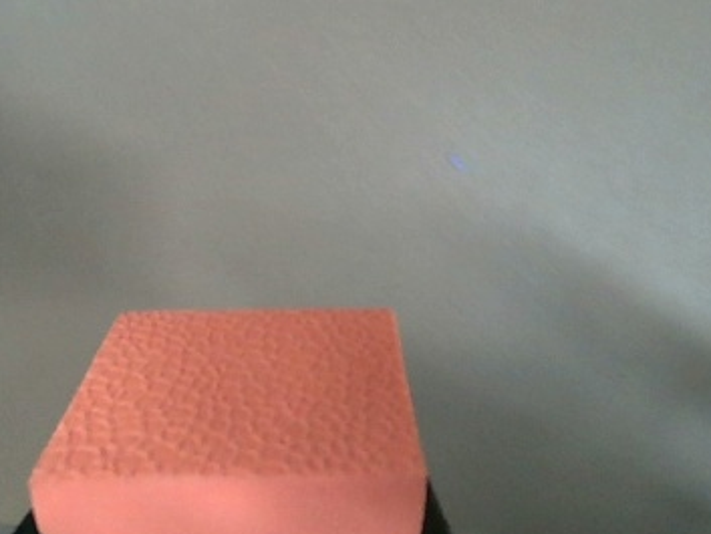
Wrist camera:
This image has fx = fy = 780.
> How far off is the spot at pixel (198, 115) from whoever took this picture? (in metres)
0.305 m
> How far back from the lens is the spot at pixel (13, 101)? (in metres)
0.291 m
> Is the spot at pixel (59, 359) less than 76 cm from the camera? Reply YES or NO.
YES
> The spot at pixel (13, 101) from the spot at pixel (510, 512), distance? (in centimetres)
28.3 cm
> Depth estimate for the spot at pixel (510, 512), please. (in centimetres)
37.4 cm
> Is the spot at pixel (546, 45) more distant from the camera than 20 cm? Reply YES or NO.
YES
